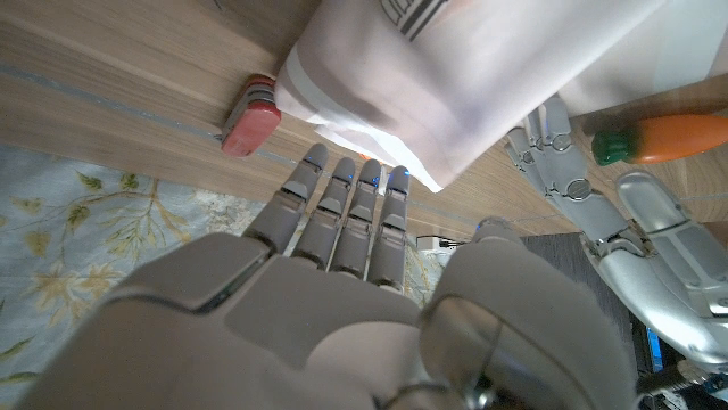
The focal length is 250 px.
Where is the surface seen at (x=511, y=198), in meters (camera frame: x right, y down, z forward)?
(0.265, -0.026, 0.468)

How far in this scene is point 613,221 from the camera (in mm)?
164

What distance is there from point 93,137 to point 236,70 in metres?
0.283

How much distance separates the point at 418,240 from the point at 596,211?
754 mm

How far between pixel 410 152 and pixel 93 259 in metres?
0.546

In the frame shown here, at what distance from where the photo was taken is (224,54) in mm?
190

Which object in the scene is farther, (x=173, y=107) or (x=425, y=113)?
(x=173, y=107)

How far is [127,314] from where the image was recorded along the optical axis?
49 mm

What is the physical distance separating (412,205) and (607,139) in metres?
0.338

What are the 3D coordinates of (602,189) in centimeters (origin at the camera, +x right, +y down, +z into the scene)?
(37.3, -3.6, 40.3)

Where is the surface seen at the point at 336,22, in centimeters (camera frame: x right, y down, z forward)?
(-1.8, -9.7, 13.8)

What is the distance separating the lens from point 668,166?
0.323 m

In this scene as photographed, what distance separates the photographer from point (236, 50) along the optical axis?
0.612 ft

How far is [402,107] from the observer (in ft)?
0.551

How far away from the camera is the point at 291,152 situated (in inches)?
13.22

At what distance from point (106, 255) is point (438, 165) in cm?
55.7

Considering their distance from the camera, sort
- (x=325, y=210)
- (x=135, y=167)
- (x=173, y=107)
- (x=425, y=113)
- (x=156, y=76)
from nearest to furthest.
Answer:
(x=325, y=210), (x=425, y=113), (x=156, y=76), (x=173, y=107), (x=135, y=167)

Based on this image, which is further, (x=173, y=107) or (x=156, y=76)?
(x=173, y=107)

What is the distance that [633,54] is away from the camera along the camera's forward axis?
0.142m

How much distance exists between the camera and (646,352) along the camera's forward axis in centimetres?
143.8

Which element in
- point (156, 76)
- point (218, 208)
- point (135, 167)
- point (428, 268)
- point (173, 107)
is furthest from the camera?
point (428, 268)

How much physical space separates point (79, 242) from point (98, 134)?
20.4cm

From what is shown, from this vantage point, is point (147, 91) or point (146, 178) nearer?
point (147, 91)
